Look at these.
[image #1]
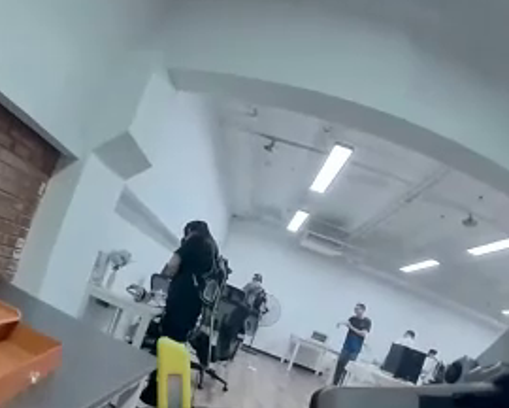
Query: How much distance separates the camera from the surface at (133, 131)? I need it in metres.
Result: Estimated at 1.38 m.
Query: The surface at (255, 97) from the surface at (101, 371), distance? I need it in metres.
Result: Approximately 1.62 m.
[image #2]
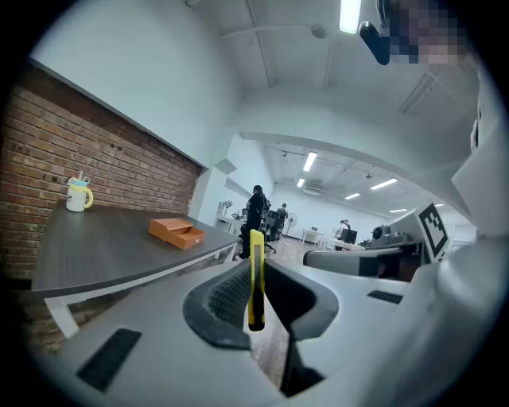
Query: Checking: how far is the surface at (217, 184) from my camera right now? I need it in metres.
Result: It's 1.78 m away.
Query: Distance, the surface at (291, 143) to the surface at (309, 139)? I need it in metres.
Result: They're about 0.28 m apart.
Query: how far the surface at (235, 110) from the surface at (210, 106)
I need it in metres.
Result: They're about 0.65 m apart.
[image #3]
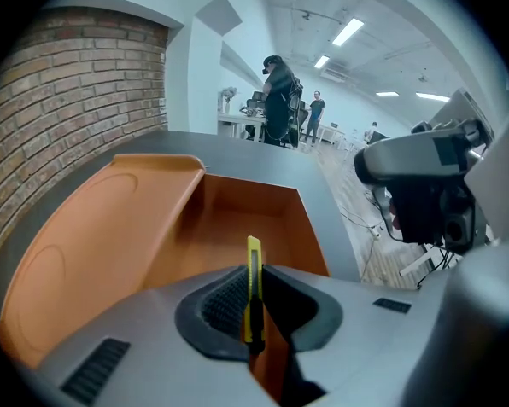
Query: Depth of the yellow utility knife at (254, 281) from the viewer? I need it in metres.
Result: It's 0.10 m away.
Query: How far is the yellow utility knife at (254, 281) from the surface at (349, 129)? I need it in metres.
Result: approx 6.13 m
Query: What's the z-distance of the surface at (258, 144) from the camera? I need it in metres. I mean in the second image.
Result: The surface at (258, 144) sits about 3.21 m away.
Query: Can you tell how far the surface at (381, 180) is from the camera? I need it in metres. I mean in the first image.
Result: The surface at (381, 180) sits about 4.16 m away.
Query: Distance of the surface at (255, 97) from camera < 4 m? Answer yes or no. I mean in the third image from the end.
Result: Yes
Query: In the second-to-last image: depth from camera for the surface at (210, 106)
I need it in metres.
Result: That's 1.24 m.
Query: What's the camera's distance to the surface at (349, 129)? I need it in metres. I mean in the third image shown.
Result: Maybe 3.98 m.
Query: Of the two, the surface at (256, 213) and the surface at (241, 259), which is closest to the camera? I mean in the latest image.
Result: It's the surface at (241, 259).
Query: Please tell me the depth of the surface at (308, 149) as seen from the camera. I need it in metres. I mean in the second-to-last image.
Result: That's 3.18 m.
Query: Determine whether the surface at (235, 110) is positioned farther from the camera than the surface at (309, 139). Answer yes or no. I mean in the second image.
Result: Yes
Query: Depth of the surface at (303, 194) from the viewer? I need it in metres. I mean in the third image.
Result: The camera is 0.25 m from the surface at (303, 194).
